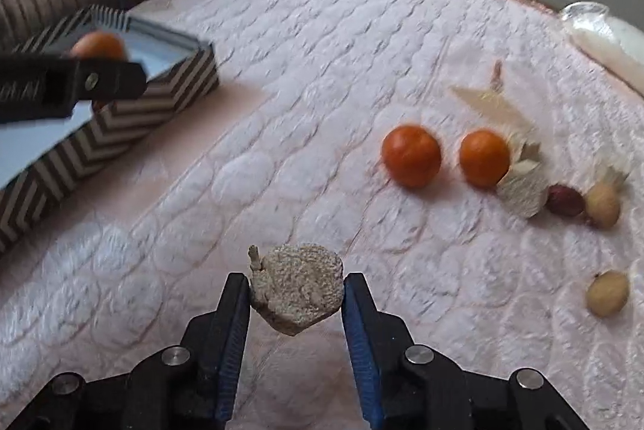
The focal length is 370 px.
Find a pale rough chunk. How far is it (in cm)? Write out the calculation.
Pixel: (297, 293)
Edge pixels: (251, 291), (343, 289)
Size in pixels = √((343 − 251)² + (291 − 289)²) = 92 px
Real size ≈ 2.9 cm
Distance = focal length × real size / size in pixels = 370 × 2.9 / 92 = 11.7 cm
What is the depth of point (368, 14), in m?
0.35
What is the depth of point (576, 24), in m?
0.30
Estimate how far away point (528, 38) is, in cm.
33.2
